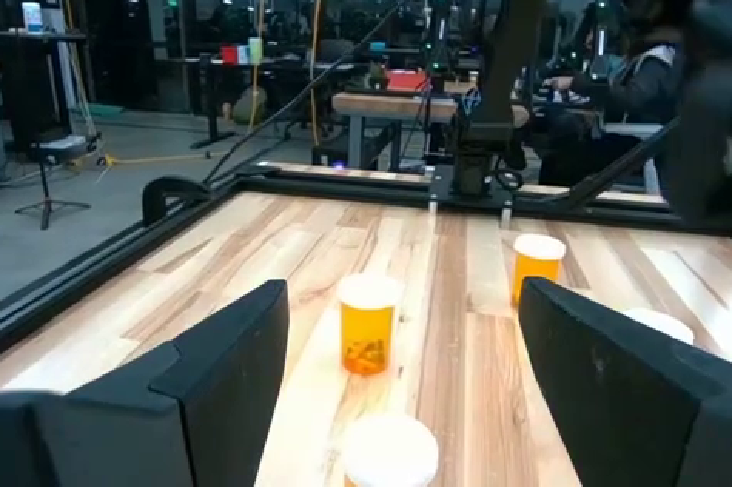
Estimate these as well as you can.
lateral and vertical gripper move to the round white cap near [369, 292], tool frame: 0.3 inches left, 5.0 inches down.
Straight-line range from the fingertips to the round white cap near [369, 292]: 10.6 inches.
